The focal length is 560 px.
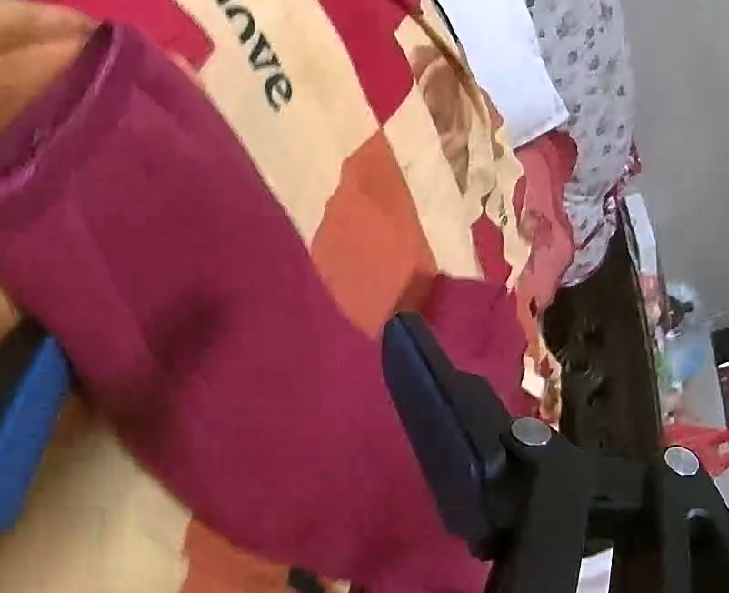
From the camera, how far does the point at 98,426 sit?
0.402 feet

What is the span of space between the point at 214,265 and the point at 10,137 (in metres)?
0.06

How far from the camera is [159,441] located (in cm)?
13.3

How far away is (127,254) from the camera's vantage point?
4.30 inches

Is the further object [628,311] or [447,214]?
[628,311]

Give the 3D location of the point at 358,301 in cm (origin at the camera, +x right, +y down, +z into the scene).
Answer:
(-0.3, 0.2, 27.7)

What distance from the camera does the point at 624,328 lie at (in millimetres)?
1463

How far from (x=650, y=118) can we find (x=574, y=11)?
68.8 cm

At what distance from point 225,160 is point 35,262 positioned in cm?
5.9

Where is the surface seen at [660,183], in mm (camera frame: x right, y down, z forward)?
(980, -303, 1616)

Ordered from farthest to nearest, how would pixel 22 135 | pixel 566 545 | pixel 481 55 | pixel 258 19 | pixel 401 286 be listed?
pixel 481 55, pixel 401 286, pixel 258 19, pixel 22 135, pixel 566 545

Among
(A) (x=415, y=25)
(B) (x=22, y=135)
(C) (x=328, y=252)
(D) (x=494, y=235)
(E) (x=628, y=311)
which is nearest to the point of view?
(B) (x=22, y=135)

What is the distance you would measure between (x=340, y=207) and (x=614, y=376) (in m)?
1.37

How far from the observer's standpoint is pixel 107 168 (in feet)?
0.33

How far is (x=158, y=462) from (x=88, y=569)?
0.04m

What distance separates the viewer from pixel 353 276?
0.27m

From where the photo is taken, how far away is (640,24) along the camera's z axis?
1201 mm

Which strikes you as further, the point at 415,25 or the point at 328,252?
the point at 415,25

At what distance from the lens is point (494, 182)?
60.9 cm

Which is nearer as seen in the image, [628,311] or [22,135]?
[22,135]

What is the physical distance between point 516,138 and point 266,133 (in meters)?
0.88

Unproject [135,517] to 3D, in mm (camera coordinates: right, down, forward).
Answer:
(-56, 62, 133)

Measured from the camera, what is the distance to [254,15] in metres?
0.20
